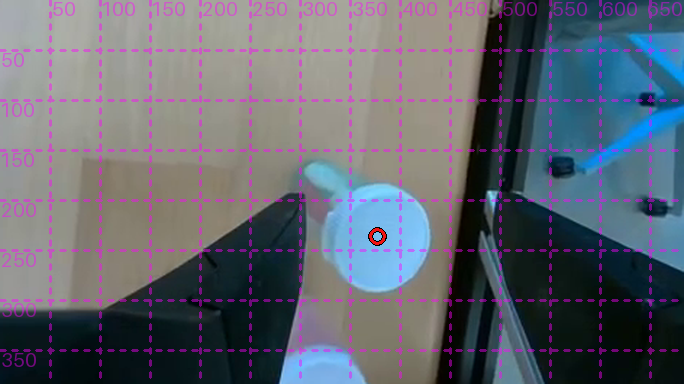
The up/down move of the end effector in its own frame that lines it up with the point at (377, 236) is 0.8 cm down.
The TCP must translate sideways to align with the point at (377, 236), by 0.5 cm left.
